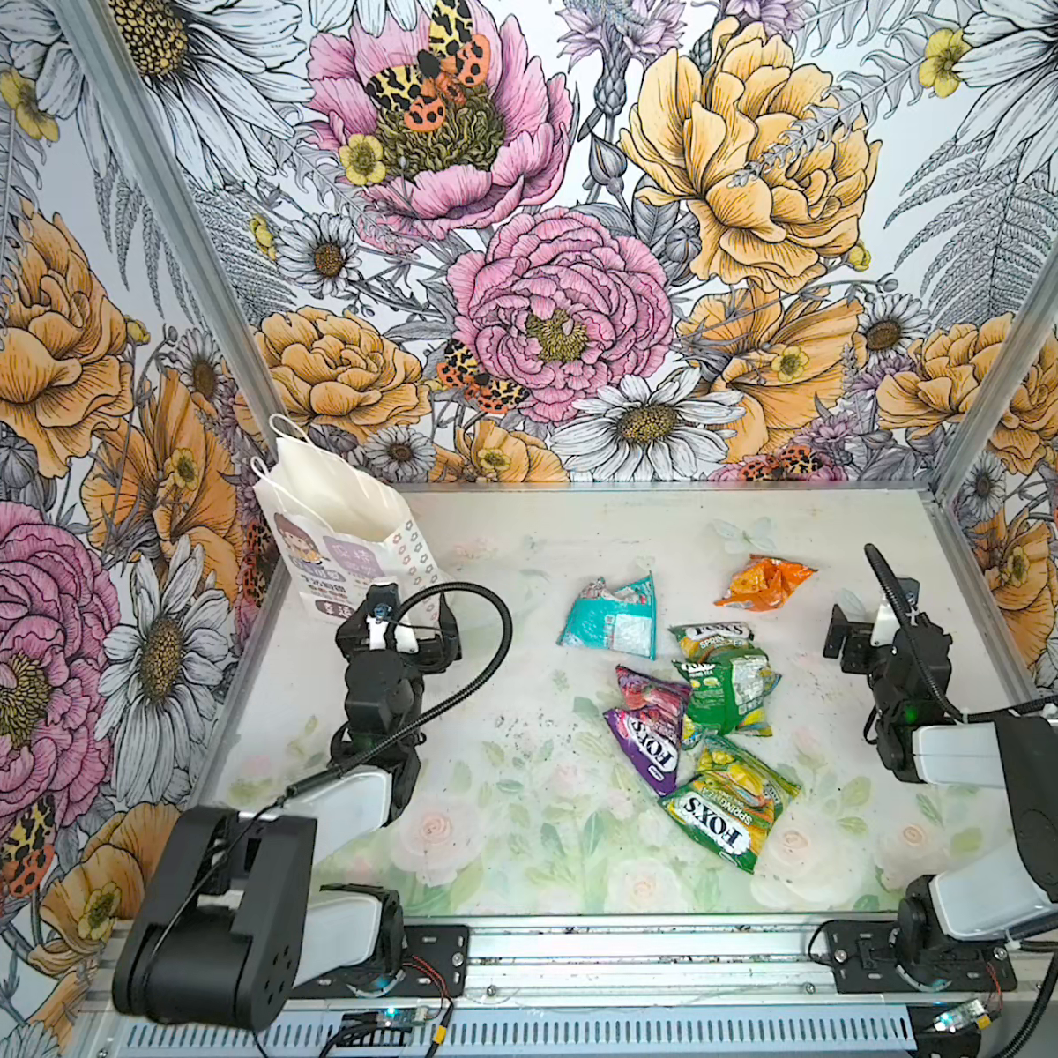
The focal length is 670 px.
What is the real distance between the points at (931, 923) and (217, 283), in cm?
117.8
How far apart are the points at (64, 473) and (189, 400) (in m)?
0.25
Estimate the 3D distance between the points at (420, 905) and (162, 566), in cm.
54.0
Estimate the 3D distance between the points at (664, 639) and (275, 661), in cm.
59.6
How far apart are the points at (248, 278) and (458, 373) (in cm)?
32.1
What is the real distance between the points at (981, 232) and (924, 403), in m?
0.29
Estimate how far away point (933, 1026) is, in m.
0.73
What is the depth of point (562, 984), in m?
0.75
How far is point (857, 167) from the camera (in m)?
0.86
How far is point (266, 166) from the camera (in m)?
0.85
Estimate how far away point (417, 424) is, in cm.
117.0
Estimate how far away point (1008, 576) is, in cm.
110.5
